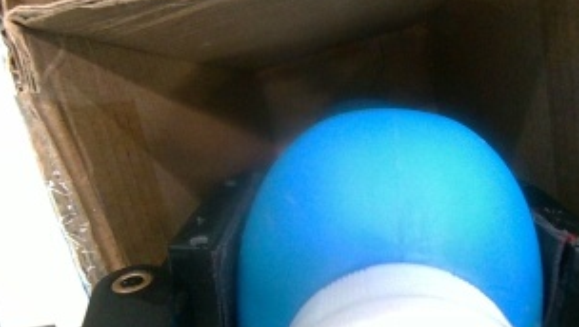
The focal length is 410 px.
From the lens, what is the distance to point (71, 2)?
0.216ft

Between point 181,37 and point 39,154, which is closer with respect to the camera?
point 39,154

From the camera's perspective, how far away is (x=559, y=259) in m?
0.07

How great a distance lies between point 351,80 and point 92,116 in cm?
15.4

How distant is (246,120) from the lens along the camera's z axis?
18.5cm

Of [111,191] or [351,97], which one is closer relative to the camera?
[111,191]

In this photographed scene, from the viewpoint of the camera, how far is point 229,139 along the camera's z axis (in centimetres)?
15.7

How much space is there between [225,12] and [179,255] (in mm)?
49

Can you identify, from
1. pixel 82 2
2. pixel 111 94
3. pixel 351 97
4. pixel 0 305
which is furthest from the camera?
pixel 0 305

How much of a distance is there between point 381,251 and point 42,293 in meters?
0.31

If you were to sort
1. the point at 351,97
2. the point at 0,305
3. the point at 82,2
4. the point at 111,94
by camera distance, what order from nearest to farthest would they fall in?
the point at 82,2, the point at 111,94, the point at 351,97, the point at 0,305

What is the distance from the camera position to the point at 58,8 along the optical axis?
66 mm

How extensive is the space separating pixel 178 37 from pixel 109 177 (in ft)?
0.12

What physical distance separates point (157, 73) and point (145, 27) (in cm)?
2.9

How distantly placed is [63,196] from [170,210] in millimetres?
20

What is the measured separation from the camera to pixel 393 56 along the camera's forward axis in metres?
0.21

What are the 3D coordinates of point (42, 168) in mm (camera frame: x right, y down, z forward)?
(-41, 1, 74)

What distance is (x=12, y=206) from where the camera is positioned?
29.1 centimetres

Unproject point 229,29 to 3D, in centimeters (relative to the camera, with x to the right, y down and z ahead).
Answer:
(-1.4, -3.3, 10.4)

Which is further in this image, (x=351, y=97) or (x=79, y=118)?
(x=351, y=97)

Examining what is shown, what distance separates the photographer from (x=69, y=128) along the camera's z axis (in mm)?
77

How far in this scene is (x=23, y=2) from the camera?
0.07m

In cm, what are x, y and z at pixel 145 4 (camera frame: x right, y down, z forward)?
(-2.3, -2.6, 7.0)
